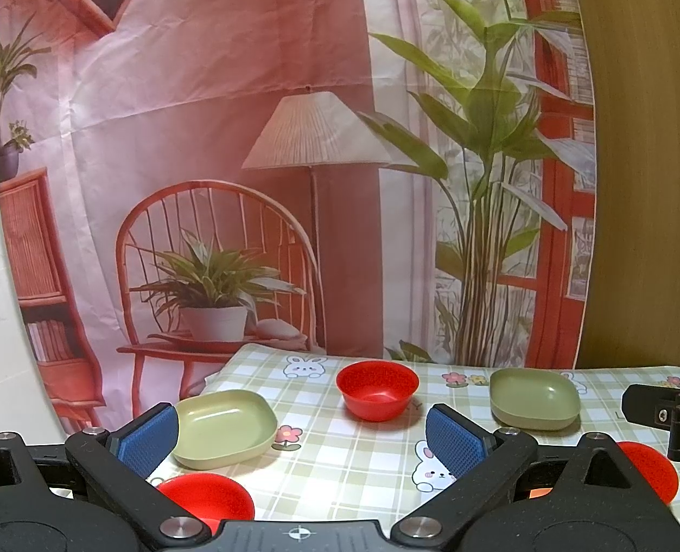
For point 221,107 versus point 283,448, the deeper object is point 221,107.
For point 313,367 versus point 513,405, the deeper object is point 313,367.
The distance between the lens and point 572,27 is 53.0 cm.
A straight line from point 283,448 to point 572,27 would be 83.0 cm long.
Measured from the camera, point 304,47 is 59.5 cm away.
A straight line from point 221,107 to point 513,405 would be 67.7 cm long.
The distance from the camera to point 247,138 is 65.0 cm.
